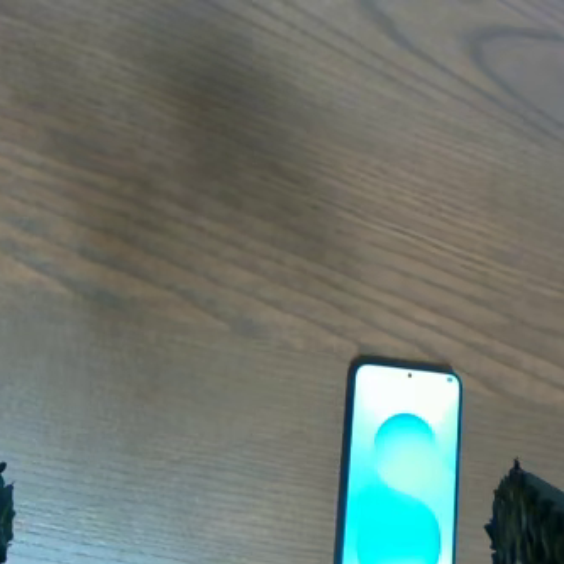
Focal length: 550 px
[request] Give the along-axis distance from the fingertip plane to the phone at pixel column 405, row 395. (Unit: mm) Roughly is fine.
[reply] 202
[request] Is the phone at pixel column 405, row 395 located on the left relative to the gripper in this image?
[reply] Nope.
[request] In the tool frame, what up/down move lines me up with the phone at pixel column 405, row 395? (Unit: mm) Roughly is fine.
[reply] 122 down
